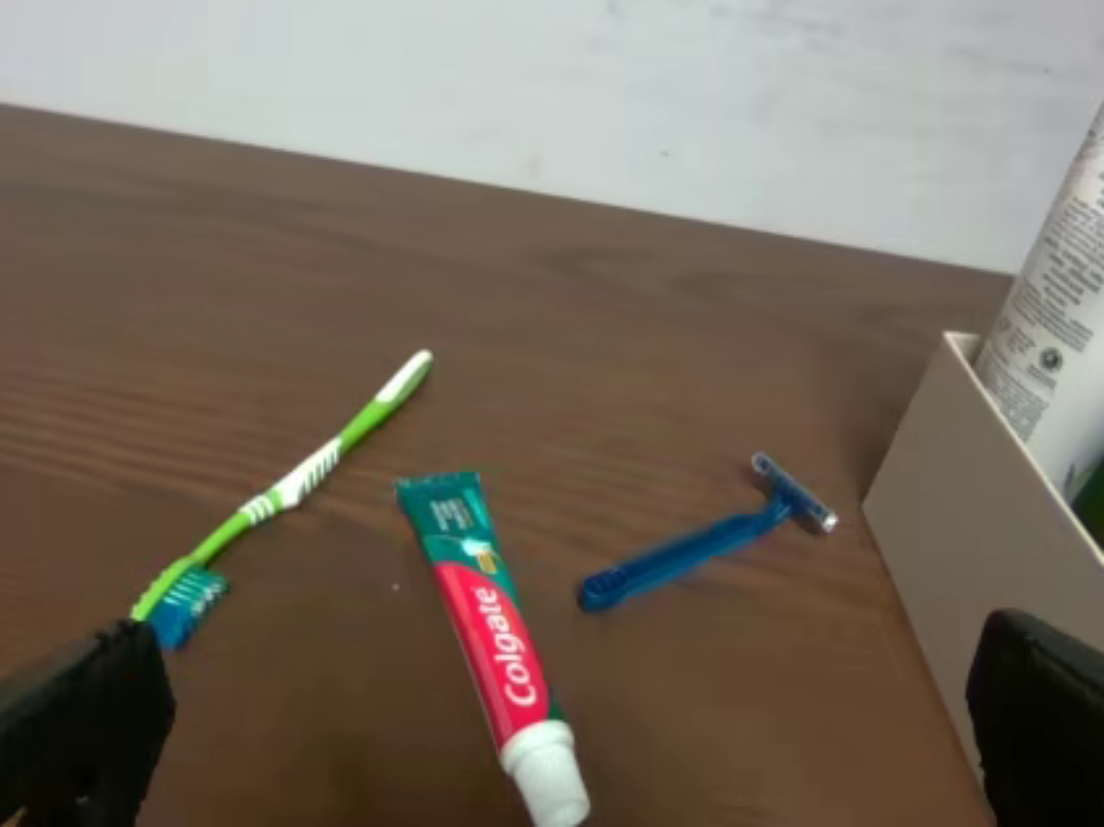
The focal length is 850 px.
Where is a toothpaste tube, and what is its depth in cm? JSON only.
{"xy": [442, 499], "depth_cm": 32.4}
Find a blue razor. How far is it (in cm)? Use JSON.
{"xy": [661, 564], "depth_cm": 31.5}
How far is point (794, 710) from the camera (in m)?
0.281
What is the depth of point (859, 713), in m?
0.283
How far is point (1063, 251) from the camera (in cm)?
27.6
